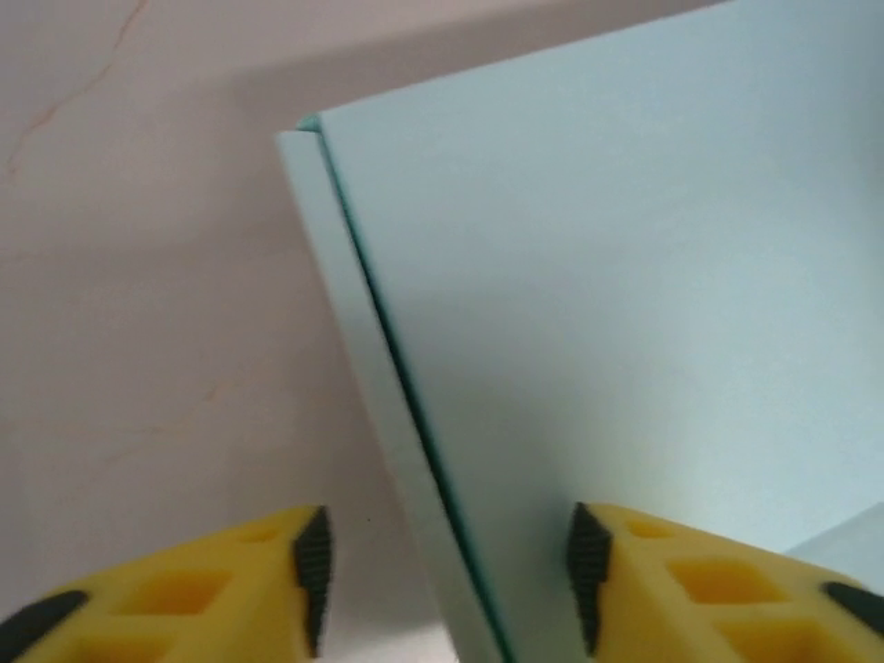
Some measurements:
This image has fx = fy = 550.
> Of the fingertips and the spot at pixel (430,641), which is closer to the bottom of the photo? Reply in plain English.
The spot at pixel (430,641) is closer to the bottom edge than the fingertips.
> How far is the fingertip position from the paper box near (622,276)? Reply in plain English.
Straight-line range from the fingertips to the paper box near (622,276): 56 mm.
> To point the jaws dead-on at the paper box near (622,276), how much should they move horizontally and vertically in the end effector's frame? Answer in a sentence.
In the gripper's own frame, pointing the fingers straight at the paper box near (622,276) calls for a shift of 32 mm right and 37 mm up.
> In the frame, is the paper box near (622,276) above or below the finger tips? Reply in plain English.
In the frame, the paper box near (622,276) is above the finger tips.
